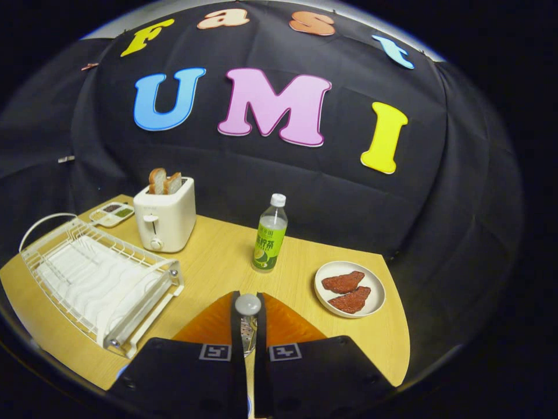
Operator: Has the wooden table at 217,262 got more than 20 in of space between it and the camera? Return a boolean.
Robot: false
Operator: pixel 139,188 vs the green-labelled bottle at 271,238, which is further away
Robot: Pixel 139,188 is farther.
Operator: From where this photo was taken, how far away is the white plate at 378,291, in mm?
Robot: Depth: 402 mm.
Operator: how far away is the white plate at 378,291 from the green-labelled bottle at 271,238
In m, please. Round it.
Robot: Somewhere around 0.33 m.
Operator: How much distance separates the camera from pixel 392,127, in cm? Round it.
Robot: 55 cm, roughly.
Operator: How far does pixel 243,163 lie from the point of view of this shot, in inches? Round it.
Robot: Depth: 24 in.
